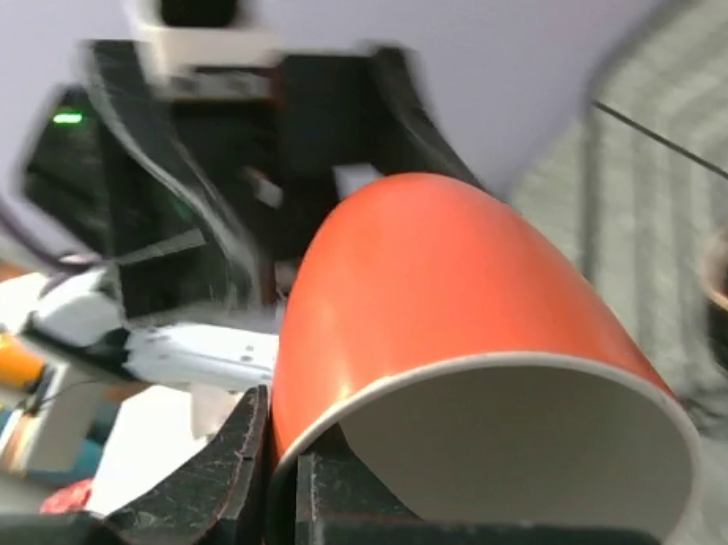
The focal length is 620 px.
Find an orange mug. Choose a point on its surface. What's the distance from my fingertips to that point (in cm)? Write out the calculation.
Where the fingertips would meet: pixel (287, 403), depth ≈ 14.9 cm
Orange mug: pixel (432, 359), depth ≈ 9.7 cm
Ahead = object depth − fingertip depth = 9.7 − 14.9 = -5.2 cm
Right of the fingertips ≈ 2.5 cm
Down from the fingertips ≈ -1.3 cm
Distance = √(ahead² + right² + down²) = √((-5.2)² + 2.5² + (-1.3)²) = 5.9 cm
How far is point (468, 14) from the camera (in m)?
0.607
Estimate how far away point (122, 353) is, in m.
0.569
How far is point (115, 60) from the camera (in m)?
0.210
